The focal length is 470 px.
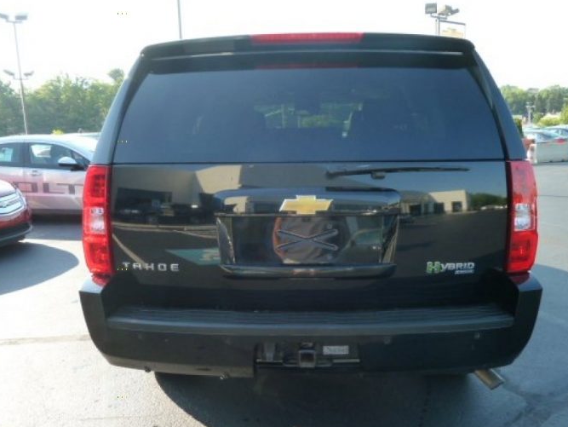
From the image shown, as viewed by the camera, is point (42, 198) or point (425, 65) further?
point (42, 198)

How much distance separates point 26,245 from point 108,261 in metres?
6.21

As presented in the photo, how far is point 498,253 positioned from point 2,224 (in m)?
6.65

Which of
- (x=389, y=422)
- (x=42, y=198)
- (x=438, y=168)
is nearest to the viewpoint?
(x=438, y=168)

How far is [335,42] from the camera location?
2.39 meters

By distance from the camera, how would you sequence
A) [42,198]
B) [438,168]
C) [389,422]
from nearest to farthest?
1. [438,168]
2. [389,422]
3. [42,198]

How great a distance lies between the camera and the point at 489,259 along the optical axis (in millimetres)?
2299

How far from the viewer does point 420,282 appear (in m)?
2.29

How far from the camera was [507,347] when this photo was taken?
2.23 metres

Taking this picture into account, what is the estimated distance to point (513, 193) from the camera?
88.6 inches

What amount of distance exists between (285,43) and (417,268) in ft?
4.30

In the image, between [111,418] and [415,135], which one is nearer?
[415,135]

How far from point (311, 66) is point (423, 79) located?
23.0 inches

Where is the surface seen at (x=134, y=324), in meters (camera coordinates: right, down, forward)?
(-0.72, 0.53, 2.24)

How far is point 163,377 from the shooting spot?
10.9ft

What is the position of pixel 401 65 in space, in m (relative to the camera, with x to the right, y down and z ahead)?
(0.60, -0.76, 2.40)

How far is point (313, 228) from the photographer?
2.22 meters

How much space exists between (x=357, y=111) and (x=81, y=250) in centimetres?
603

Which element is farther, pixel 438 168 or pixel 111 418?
pixel 111 418

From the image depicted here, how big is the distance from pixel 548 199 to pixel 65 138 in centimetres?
1088

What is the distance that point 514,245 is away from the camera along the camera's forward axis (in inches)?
90.3

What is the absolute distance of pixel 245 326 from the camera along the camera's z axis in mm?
2172

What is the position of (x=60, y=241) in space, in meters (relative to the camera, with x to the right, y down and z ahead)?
(-3.74, 0.47, 7.79)
